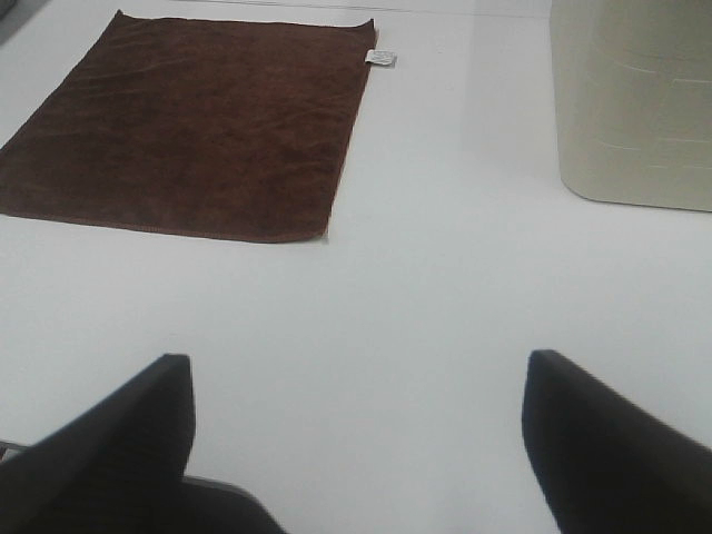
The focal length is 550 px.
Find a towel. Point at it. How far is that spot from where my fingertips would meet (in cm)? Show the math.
Where the fingertips would meet: at (357, 392), depth ~ 12.0 cm
Towel: at (189, 117), depth ~ 53.9 cm
Ahead = object depth - fingertip depth = 53.9 - 12.0 = 41.9 cm
Right of the fingertips ~ -16.1 cm
Down from the fingertips ~ -15.7 cm
Straight-line distance = sqrt(ahead**2 + right**2 + down**2) = sqrt(41.9**2 + (-16.1)**2 + (-15.7)**2) = 47.6 cm
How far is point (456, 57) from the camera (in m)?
0.59
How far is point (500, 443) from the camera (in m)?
0.34
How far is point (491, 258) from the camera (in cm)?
43.0
